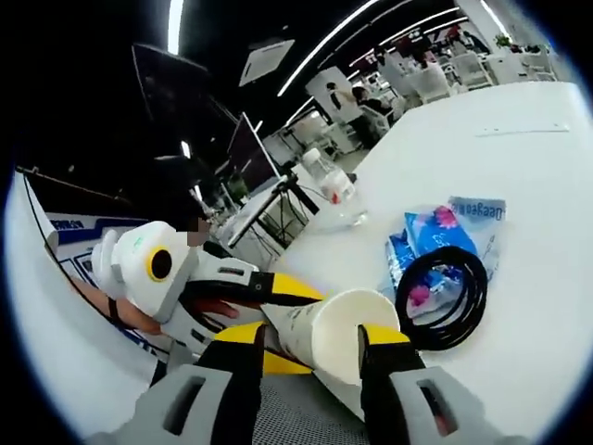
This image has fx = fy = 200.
Is a blue packet in the frame? Answer: yes
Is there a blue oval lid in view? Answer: no
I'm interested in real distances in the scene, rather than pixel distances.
Tell me the distance between pixel column 157, row 319 and pixel column 417, row 216. Answer: Around 31.2cm.
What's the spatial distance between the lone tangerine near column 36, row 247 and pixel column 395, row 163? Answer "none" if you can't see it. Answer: none
